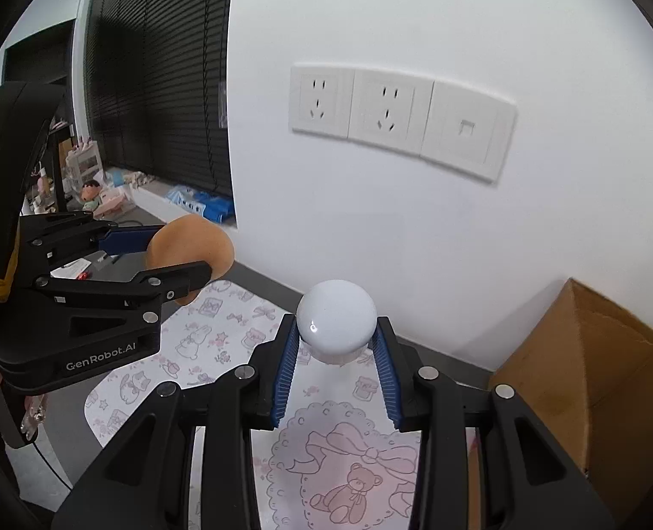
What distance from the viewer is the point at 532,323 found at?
275 mm

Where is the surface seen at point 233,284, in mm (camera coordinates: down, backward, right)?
(38, -485, -179)

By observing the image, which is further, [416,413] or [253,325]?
[253,325]

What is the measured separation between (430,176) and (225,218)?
1.277ft

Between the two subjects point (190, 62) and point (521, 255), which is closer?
point (521, 255)

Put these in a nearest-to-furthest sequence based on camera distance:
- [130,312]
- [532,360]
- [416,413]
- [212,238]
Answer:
[416,413], [130,312], [212,238], [532,360]

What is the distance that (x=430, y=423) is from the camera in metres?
0.054

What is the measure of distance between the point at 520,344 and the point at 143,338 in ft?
1.418

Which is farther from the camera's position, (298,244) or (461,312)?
(298,244)

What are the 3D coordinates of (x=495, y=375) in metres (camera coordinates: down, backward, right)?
(0.177, -0.326, 0.265)

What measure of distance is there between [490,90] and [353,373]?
0.392m

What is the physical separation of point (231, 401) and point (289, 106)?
32.3 cm

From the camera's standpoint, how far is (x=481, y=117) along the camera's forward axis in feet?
0.619

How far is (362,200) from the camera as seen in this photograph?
315 millimetres

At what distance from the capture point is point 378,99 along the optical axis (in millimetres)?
230

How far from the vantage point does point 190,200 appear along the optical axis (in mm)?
514

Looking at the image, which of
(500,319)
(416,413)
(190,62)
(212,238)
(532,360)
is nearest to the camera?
(416,413)

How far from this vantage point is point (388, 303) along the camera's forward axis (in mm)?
390

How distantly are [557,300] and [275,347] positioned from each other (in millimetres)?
322

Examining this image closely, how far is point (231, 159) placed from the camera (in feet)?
1.265

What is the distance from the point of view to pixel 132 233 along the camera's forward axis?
139mm

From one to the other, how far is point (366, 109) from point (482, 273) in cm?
23.5

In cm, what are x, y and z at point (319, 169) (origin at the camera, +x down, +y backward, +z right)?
(-12.1, -32.1, -1.0)
